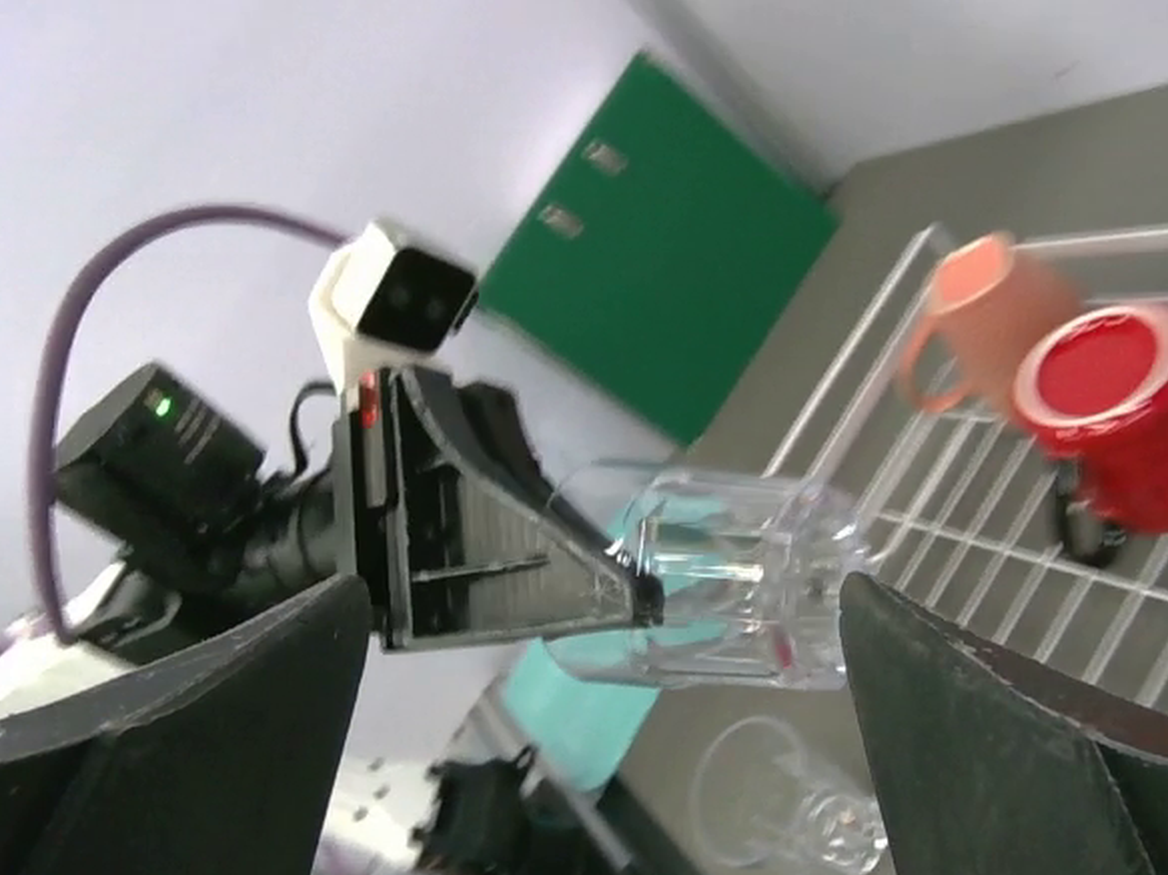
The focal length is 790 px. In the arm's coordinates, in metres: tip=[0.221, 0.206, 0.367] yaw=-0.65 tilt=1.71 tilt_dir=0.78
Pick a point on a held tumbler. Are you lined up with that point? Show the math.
Held tumbler: at (786, 577)
Where the gripper would land, going straight down: below the image
Error right in the image ≈ -0.001 m
Error up in the image ≈ 0.054 m
Image right, in the arm's axes = (cos(yaw), sin(yaw)) = (cos(-0.65), sin(-0.65)) = (0.796, -0.605)
Image up, in the arm's axes = (-sin(yaw), cos(yaw)) = (0.605, 0.796)
Move = error right * image right + error up * image up = -0.001 * (0.796, -0.605) + 0.054 * (0.605, 0.796) = (0.032, 0.044) m
New position = tip + move = (0.221, 0.206) + (0.032, 0.044) = (0.253, 0.250) m
Length of the move = sqrt(0.032^2 + 0.044^2) = 0.054 m
Lined up (within 0.02 m)? 0.054 >= 0.02, so no
